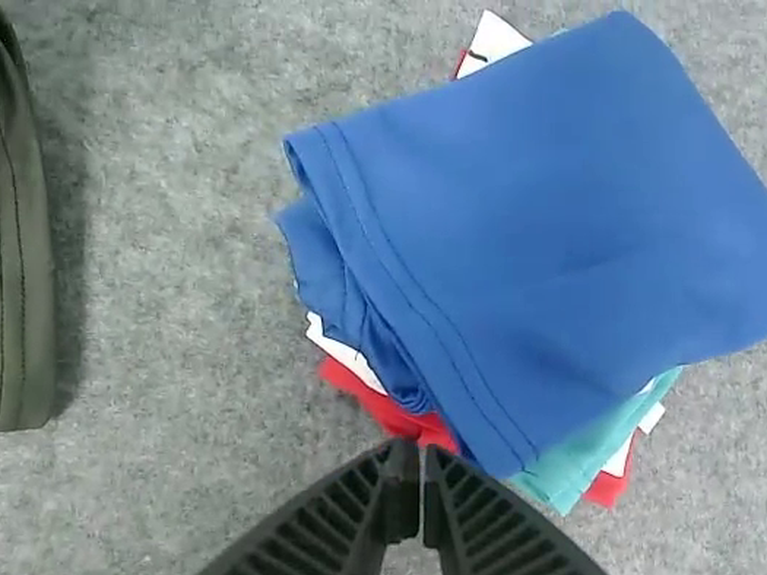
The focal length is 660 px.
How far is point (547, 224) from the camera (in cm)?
24.1
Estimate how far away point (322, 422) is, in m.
0.289
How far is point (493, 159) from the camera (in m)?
0.243
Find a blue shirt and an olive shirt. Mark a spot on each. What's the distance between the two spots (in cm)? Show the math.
Blue shirt: at (566, 234), depth ≈ 24.1 cm
Olive shirt: at (10, 234), depth ≈ 25.8 cm
Difference in the image plane ≈ 21.5 cm
Depth difference = 25.8 - 24.1 = 1.7 cm
Straight-line distance = √(difference in the image plane² + depth difference²) = √(21.5² + 1.7²) = 21.6 cm
